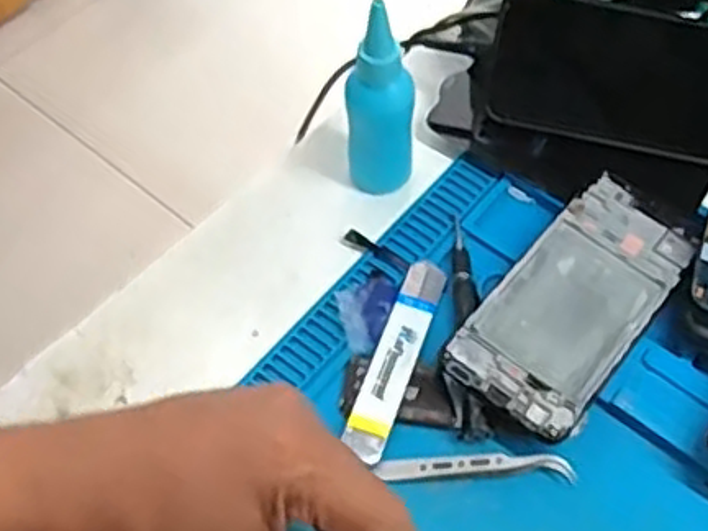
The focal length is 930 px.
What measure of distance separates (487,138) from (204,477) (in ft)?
0.949

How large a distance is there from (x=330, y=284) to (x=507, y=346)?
0.106 metres

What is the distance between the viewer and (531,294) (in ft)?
1.539

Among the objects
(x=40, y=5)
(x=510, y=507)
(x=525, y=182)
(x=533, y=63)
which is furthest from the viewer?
(x=40, y=5)

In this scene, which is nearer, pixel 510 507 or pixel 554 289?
pixel 510 507

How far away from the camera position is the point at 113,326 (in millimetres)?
491

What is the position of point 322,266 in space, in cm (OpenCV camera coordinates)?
(-1.7, 0.1, 50.9)

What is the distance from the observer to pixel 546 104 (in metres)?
1.106

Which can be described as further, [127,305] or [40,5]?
[40,5]

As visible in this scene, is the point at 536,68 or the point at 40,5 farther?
the point at 40,5

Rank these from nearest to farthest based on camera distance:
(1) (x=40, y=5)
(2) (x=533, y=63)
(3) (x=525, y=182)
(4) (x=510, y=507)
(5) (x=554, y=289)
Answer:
(4) (x=510, y=507), (5) (x=554, y=289), (3) (x=525, y=182), (2) (x=533, y=63), (1) (x=40, y=5)

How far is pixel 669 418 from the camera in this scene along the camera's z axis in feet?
1.459

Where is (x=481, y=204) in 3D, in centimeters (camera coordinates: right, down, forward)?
(7.2, -3.5, 52.1)

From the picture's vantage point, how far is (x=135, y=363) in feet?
1.590

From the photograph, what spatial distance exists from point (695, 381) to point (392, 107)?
0.685 ft

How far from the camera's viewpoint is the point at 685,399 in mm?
452

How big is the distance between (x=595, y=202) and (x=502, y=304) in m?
0.087

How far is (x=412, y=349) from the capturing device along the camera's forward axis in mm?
471

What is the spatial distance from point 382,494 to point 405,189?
22.9 cm

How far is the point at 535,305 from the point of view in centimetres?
46.6

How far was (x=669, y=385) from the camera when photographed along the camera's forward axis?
455mm

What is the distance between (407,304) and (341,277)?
39 millimetres

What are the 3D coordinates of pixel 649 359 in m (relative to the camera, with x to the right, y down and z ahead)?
(0.151, 0.048, 0.461)
